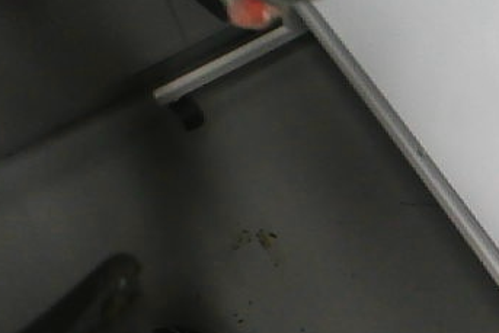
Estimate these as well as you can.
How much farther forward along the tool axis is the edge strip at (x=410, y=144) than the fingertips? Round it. 38 cm or so.
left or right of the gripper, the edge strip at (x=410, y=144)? The edge strip at (x=410, y=144)? right.
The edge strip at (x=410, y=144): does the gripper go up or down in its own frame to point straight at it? Move the gripper down.
